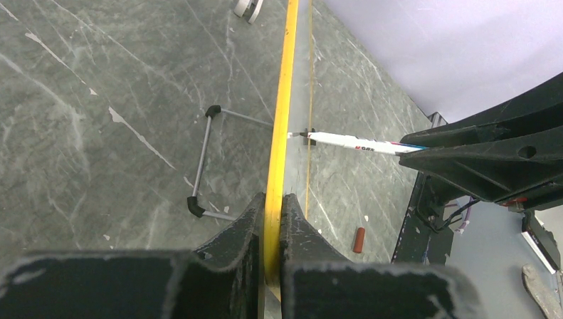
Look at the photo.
Input: Can you tell me whether the spot at pixel 453,196 or the spot at pixel 152,129 is closer to the camera?
Output: spot at pixel 152,129
Input: Can you tell me whether the spot at pixel 519,317 or the spot at pixel 168,90 is closer to the camera?
Output: spot at pixel 168,90
Input: Can you tell me whether the spot at pixel 427,233 or the spot at pixel 203,166 is closer to the camera?
Output: spot at pixel 203,166
Input: Guess how far the spot at pixel 340,77 is from the lens. [meters] Leave out the unit.
Output: 0.642
Input: Estimate the distance that separates the spot at pixel 453,196 and the spot at pixel 168,90. [meters] Leave out the unit.
Output: 0.546
Input: Straight-line distance, the spot at pixel 152,129 to the spot at pixel 340,77? [meters] Leave out the unit.
Output: 0.414
